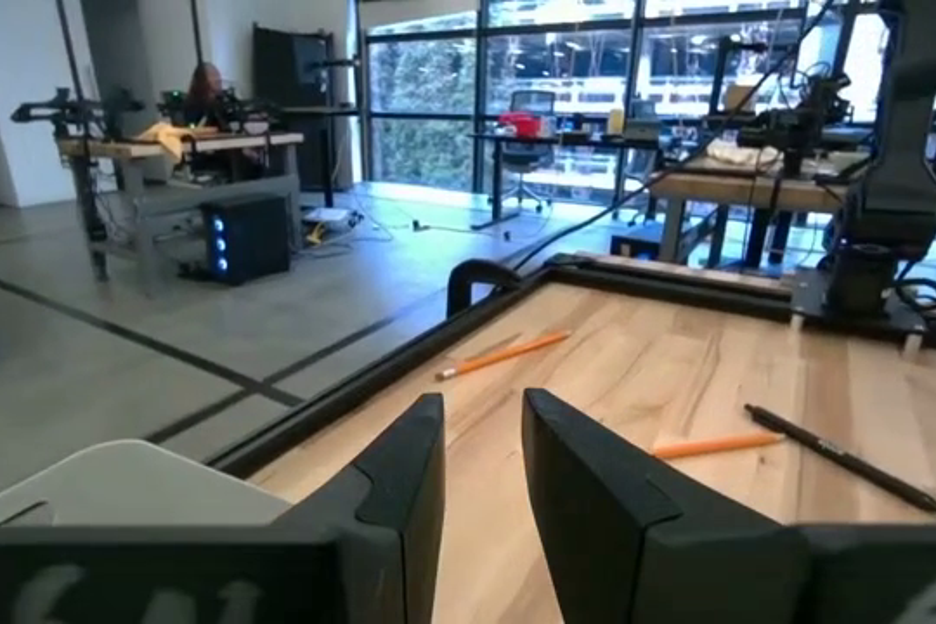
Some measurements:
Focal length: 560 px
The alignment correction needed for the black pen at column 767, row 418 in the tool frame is 26cm to the right and 18cm down.
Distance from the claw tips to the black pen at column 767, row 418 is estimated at 44cm.
